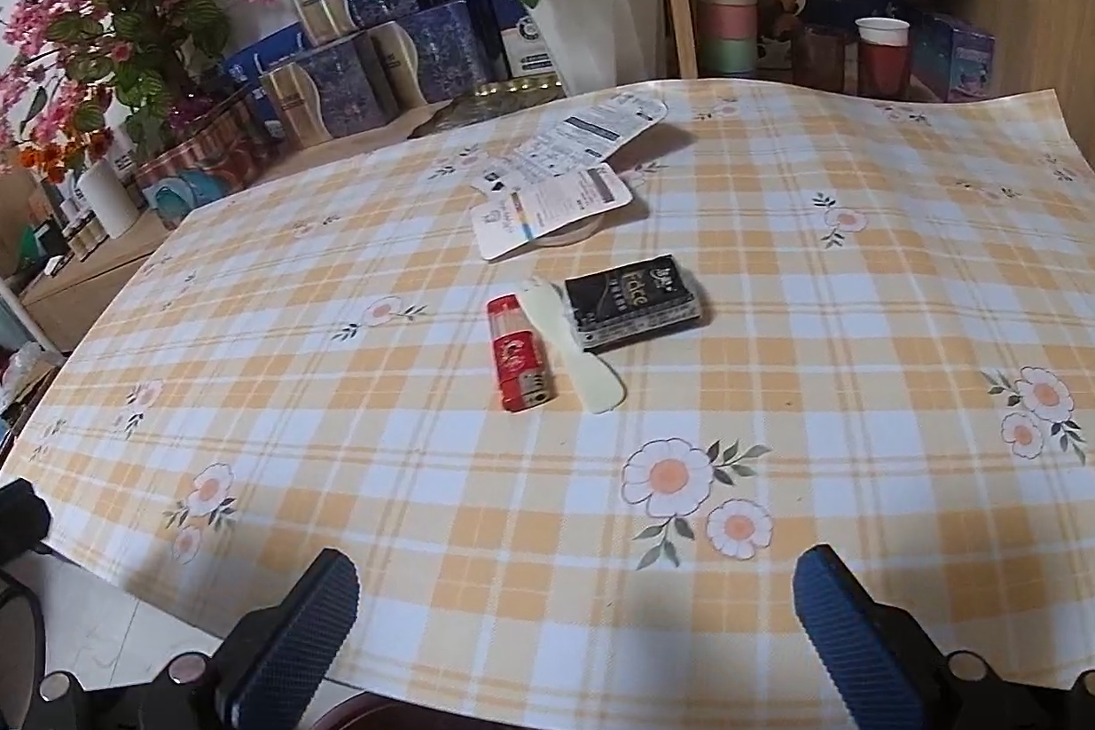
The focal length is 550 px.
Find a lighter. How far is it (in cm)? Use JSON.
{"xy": [518, 354], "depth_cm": 28.1}
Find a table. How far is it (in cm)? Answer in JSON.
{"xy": [888, 332], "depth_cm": 25.8}
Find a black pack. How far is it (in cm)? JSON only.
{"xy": [636, 301], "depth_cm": 28.2}
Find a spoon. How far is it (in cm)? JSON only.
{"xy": [582, 358], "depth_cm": 28.4}
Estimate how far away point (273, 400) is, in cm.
31.5
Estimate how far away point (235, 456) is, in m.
0.29
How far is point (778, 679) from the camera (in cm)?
16.6
